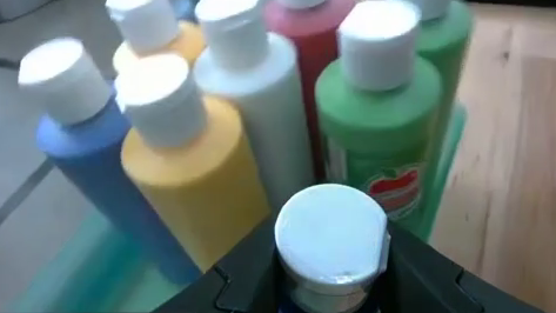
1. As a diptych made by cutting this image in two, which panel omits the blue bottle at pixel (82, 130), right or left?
right
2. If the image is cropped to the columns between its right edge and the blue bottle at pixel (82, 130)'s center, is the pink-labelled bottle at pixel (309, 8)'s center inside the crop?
yes
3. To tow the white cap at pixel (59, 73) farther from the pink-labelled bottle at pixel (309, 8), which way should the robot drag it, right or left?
left
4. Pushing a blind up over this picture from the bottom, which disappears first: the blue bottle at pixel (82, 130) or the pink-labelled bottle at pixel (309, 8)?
the blue bottle
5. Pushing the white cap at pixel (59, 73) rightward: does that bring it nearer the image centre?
yes
